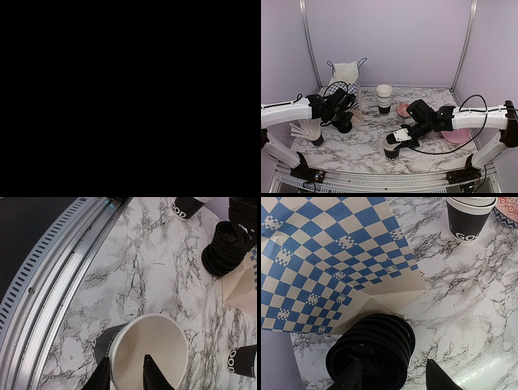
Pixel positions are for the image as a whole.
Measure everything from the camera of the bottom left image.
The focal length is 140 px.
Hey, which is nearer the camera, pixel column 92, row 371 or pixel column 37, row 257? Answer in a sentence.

It looks like pixel column 92, row 371 is nearer.

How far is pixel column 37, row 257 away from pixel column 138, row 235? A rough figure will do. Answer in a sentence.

It's about 217 mm.

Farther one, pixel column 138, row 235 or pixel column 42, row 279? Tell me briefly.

Pixel column 138, row 235.

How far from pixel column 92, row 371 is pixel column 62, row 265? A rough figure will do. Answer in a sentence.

I get 190 mm.

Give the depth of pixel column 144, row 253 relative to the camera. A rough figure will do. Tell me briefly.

278 mm.

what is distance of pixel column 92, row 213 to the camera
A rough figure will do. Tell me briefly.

Estimated at 283 mm.

